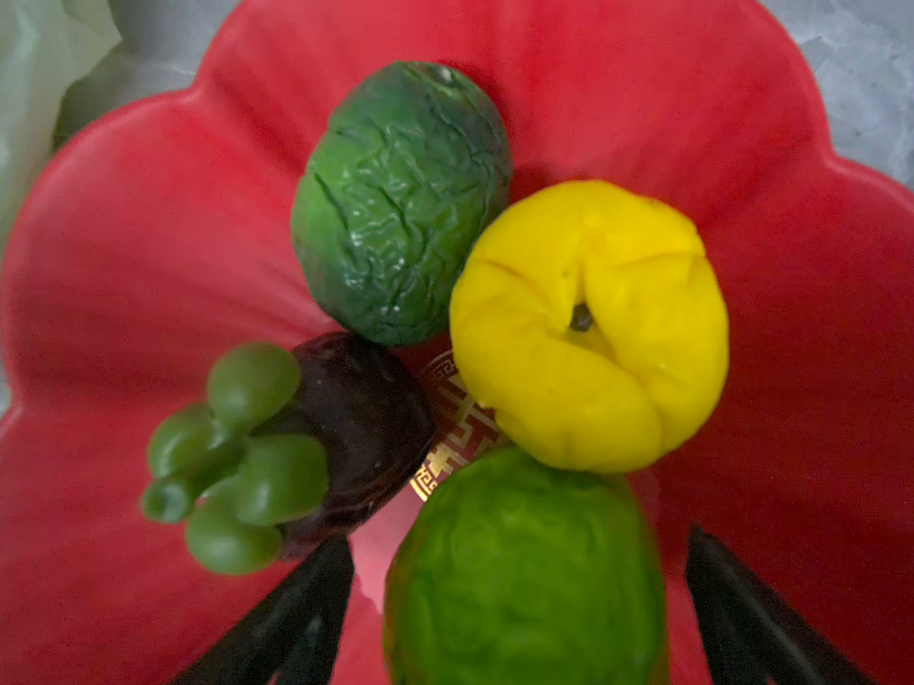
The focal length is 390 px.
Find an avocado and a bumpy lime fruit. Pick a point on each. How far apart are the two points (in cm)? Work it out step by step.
Avocado: pixel (400, 203), depth ≈ 8.9 cm
Bumpy lime fruit: pixel (525, 586), depth ≈ 7.5 cm
Difference in the image plane ≈ 7.9 cm
Depth difference = 8.9 - 7.5 = 1.4 cm
Straight-line distance = sqrt(difference in the image plane^2 + depth difference^2) = sqrt(7.9^2 + 1.4^2) = 8.0 cm
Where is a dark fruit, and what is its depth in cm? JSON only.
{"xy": [358, 430], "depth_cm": 9.5}
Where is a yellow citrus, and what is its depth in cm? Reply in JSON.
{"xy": [591, 323], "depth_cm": 8.0}
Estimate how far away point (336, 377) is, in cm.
9.8
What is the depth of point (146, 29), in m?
0.158
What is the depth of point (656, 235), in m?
0.079
